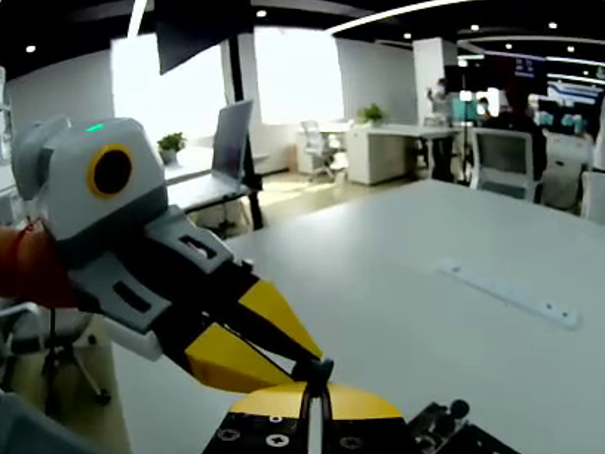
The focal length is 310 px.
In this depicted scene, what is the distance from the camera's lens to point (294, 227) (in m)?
0.831

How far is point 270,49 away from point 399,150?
2.593 metres

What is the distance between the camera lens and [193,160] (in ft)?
9.132

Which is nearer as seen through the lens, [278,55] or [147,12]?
[147,12]

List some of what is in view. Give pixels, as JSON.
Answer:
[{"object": "vise", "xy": [479, 447]}]

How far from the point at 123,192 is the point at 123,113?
14.288 ft

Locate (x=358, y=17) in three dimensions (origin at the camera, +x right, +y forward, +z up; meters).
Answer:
(0.912, 4.415, 3.551)

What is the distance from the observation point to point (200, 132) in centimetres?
412.9

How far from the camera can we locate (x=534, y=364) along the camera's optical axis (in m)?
0.301

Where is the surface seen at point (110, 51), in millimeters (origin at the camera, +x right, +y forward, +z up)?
(-2577, 3171, 2374)

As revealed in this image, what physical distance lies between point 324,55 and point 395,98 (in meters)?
1.805

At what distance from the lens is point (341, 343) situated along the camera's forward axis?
410mm

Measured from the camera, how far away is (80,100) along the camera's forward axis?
10.348 ft

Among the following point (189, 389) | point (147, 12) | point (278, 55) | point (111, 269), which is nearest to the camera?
point (111, 269)

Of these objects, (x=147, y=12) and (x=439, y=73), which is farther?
(x=439, y=73)

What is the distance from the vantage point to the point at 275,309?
144mm

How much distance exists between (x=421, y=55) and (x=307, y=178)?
3.595 meters

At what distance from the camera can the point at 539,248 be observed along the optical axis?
58.1 centimetres
